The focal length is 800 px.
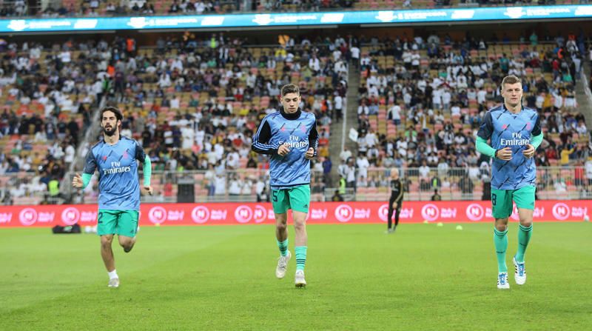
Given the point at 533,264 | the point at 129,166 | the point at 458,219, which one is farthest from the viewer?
the point at 458,219

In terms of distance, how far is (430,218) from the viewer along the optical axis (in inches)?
1294

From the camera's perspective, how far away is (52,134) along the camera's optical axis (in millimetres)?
40781

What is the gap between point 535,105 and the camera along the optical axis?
4062 cm

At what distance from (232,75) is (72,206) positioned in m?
14.4

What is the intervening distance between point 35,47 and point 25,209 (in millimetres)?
18746

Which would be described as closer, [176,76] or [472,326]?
[472,326]

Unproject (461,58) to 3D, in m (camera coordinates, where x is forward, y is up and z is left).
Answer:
(44.16, 5.94, -9.15)

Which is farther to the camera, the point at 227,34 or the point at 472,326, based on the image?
the point at 227,34

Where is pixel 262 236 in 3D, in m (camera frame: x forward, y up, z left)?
(24.86, -2.21, 1.05)

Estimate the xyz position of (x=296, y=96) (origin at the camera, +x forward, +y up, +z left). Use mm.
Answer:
(11125, 959, -5)

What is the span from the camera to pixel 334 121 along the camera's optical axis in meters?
41.2

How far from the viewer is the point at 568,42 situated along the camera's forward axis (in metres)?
44.9

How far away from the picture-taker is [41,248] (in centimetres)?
2077

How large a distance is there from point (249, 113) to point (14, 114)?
41.2ft

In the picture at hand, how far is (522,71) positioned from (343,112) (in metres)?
10.4

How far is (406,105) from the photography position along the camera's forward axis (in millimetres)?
40844

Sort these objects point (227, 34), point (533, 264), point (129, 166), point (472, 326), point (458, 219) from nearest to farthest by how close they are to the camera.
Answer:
point (472, 326) → point (129, 166) → point (533, 264) → point (458, 219) → point (227, 34)

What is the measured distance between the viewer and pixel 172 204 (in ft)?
109

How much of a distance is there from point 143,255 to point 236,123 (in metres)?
22.7

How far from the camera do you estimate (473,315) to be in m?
8.13

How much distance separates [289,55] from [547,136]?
1547 cm
